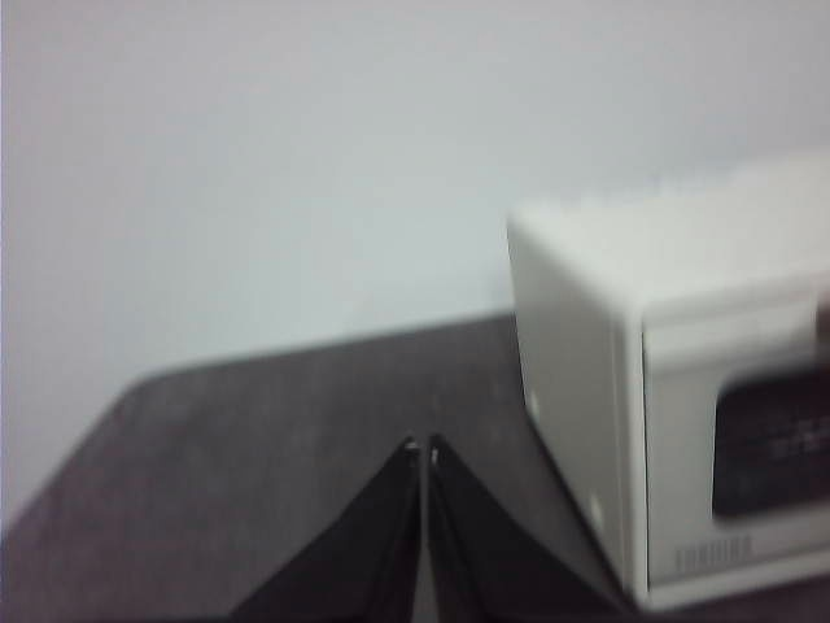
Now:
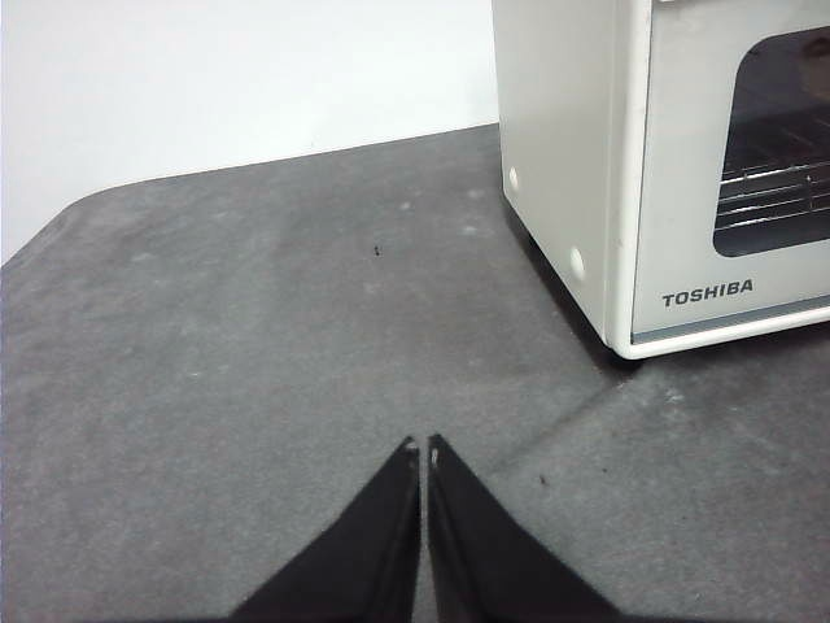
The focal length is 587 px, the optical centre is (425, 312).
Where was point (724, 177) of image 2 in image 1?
[713, 468]
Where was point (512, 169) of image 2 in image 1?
[533, 395]
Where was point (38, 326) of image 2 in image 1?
[104, 533]
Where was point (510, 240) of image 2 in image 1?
[532, 449]
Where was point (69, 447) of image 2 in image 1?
out of view
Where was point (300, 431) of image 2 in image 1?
out of view
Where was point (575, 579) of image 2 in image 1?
on the gripper
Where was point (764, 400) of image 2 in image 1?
out of view
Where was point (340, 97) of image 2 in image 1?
[373, 293]
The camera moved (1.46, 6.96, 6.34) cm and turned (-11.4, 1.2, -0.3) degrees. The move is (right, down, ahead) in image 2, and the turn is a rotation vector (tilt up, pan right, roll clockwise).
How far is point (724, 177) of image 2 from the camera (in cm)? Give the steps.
In image 1: (713, 468)
Lens distortion: small
With the camera's turn undone = (713, 468) rotated by (11.4, -1.2, 0.3) degrees = (689, 348)
Parallax in y = 348 − 177 = 171 px
Pixels from centre = 348 − 312 = 36 px
Depth = (focal length × move down − pixels from centre × move ahead) ÷ parallax = (587 × 6.96 − 36 × 6.34) ÷ 171 = (4085.52 − 228.24) ÷ 171 = 3857.28 ÷ 171 = 22.6 cm
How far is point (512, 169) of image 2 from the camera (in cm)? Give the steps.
In image 1: (533, 395)
Lens distortion: small
With the camera's turn undone = (533, 395) rotated by (11.4, -1.2, 0.3) degrees = (519, 278)
Parallax in y = 278 − 169 = 109 px
Pixels from centre = 278 − 312 = -34 px
Depth = (focal length × move down − pixels from centre × move ahead) ÷ parallax = (587 × 6.96 − (-34) × 6.34) ÷ 109 = (4085.52 − (-215.56)) ÷ 109 = 4301.08 ÷ 109 = 39.5 cm
